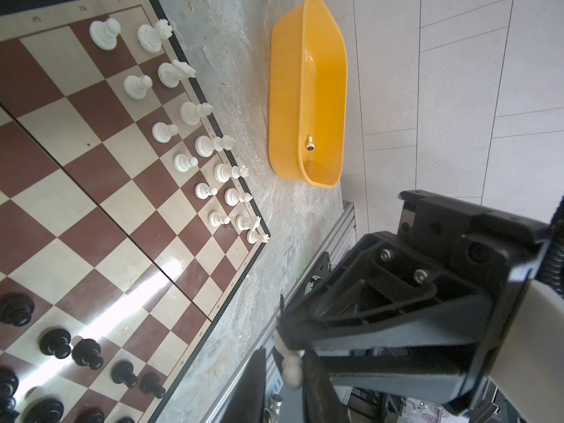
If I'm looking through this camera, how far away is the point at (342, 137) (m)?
0.463m
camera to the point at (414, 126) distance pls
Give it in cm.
56.0cm
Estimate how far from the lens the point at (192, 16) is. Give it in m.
0.261m
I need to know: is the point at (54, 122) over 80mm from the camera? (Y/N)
Y
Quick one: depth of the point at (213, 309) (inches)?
10.9in
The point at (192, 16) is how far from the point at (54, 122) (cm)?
18.0cm
